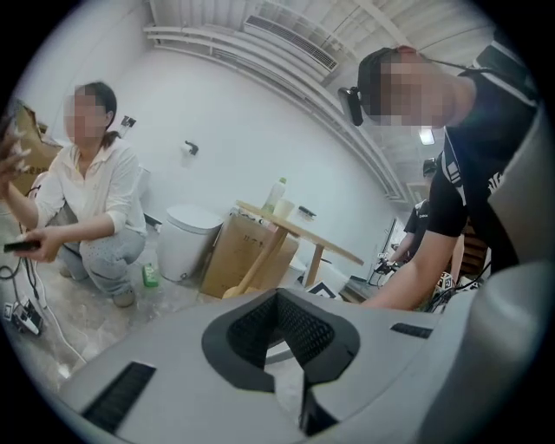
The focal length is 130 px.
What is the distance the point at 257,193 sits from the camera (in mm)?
1644

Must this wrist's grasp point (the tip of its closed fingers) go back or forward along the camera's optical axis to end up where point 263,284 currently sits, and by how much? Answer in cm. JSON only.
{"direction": "forward", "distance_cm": 83.7}

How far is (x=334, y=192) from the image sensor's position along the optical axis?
2055mm

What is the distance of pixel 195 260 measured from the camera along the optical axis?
0.847 metres

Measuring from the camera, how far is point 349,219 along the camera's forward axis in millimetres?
2262

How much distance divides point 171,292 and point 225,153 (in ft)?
4.952

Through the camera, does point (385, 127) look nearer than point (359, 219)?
Yes

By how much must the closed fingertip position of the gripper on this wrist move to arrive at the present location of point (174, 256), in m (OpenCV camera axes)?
(-0.674, 0.171, 0.604)

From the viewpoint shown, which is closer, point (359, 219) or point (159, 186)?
point (159, 186)

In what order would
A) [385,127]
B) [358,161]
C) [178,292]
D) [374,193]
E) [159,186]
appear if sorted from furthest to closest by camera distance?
[374,193]
[358,161]
[385,127]
[159,186]
[178,292]

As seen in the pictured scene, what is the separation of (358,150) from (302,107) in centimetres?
119.8

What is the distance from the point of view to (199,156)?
4.372 feet

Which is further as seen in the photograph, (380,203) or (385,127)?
(380,203)

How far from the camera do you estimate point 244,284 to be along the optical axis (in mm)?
446

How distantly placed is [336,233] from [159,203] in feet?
8.753

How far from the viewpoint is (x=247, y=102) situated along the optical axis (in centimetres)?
139.1

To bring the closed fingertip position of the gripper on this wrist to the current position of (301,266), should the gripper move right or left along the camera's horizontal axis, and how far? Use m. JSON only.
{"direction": "right", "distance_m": 0.246}

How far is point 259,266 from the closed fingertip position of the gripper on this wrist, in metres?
0.380

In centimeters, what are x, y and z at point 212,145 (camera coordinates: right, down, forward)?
(-77.7, -92.9, 136.3)

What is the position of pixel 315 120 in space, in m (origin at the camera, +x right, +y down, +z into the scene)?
(0.608, -1.636, 1.752)

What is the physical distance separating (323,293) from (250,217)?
37.25 inches

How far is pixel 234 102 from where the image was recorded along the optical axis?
52.59 inches

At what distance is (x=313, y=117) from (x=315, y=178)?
1023mm

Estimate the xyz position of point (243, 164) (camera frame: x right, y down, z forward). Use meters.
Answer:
(-0.422, -0.717, 1.527)

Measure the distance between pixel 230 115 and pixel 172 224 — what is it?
154.1 centimetres

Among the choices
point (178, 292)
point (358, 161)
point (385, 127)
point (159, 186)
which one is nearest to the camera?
point (178, 292)

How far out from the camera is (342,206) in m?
2.156
